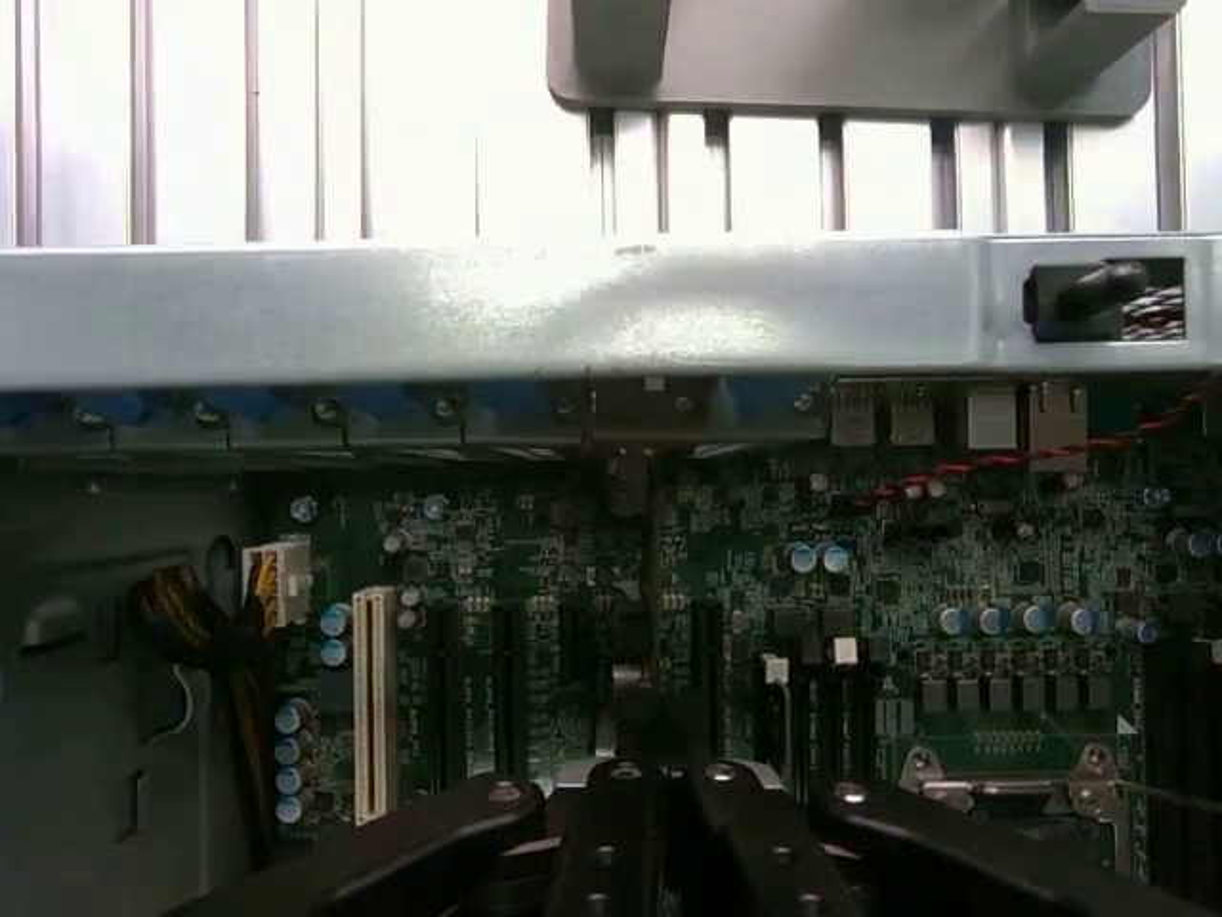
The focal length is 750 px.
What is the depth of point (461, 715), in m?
0.23
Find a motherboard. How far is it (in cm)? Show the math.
Position in the image: (875, 602)
Edge pixels: (310, 611), (1204, 635)
Size in pixels = √((1204 − 310)² + (635 − 611)²) = 894 px
Real size ≈ 28.1 cm
Depth = focal length × real size ÷ size in pixels = 750 × 28.1 ÷ 894 = 23.6 cm
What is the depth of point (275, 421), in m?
0.13
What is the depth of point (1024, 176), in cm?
26.1
